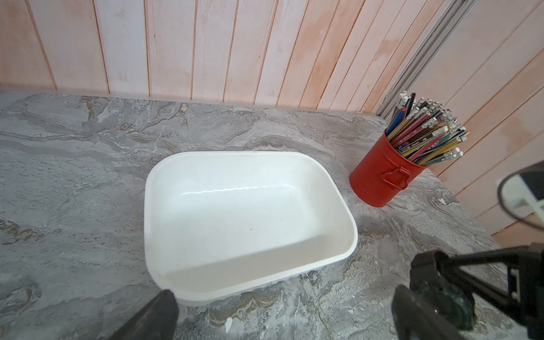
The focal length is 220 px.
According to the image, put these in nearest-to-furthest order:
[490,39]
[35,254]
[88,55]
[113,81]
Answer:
[35,254]
[88,55]
[113,81]
[490,39]

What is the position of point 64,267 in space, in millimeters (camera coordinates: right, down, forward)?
(-201, 88, 228)

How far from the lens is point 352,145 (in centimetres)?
53.9

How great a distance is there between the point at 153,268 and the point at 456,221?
23.17 inches

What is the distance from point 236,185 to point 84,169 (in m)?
0.190

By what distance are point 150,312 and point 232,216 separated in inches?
9.04

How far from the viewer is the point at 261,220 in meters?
0.318

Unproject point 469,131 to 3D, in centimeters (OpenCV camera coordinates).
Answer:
(51.3, -9.4, 54.6)

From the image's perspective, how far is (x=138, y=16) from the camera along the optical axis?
359mm

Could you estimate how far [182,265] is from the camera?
0.254m

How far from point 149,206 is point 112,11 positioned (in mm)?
308

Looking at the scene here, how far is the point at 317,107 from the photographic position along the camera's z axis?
2.027 feet

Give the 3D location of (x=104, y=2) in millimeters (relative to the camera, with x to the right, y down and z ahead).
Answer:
(-242, -227, 336)

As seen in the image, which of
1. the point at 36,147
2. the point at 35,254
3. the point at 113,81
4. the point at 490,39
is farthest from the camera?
the point at 490,39

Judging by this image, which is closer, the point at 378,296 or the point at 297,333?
the point at 297,333

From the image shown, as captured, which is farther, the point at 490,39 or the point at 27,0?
the point at 490,39

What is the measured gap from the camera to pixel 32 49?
0.347 m

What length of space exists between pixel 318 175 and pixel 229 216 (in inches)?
5.53

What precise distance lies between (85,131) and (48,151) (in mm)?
50

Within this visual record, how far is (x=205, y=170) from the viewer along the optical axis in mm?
301

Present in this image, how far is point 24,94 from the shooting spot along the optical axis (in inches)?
13.43

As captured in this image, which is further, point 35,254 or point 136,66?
point 136,66

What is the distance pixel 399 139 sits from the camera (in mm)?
349
